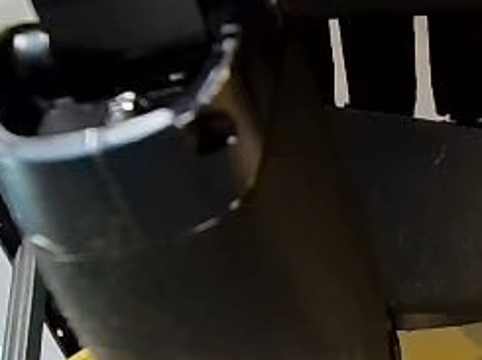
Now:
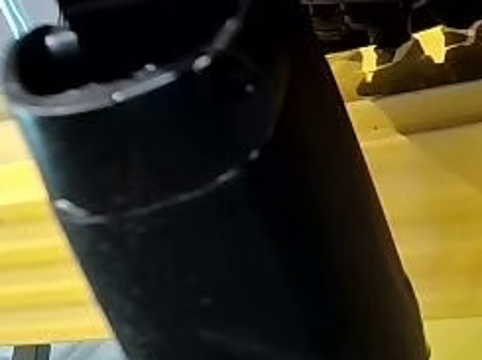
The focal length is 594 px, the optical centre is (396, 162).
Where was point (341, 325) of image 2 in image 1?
on the gripper
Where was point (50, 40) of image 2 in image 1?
on the gripper
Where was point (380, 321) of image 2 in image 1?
on the gripper
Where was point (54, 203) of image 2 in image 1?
on the gripper
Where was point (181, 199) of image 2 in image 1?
on the gripper
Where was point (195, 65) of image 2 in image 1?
on the gripper
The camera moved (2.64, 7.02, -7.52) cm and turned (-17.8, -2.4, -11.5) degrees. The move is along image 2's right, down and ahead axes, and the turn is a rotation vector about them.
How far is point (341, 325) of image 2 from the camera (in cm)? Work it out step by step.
In image 1: it moves with the camera, so can't triangulate
Estimated depth ≈ 6.5 cm
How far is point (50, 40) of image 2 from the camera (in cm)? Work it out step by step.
In image 1: it moves with the camera, so can't triangulate
Estimated depth ≈ 5.6 cm
